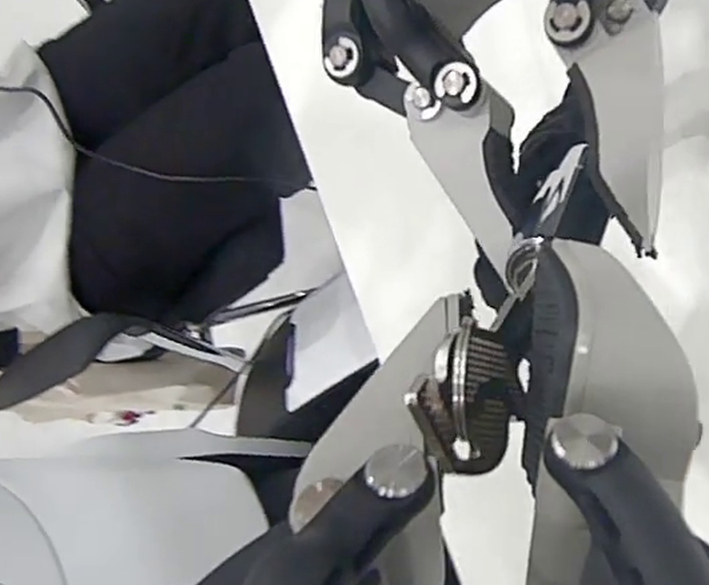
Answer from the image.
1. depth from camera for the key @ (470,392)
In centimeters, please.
Depth: 10.6 centimeters.
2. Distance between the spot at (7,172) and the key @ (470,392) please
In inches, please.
They're about 28.9 inches apart.
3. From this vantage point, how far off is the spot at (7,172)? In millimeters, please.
725 millimeters.
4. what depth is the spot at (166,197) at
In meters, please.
About 0.699 meters.
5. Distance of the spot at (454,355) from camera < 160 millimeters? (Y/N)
Y
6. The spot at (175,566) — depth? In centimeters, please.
45.2 centimeters or so.
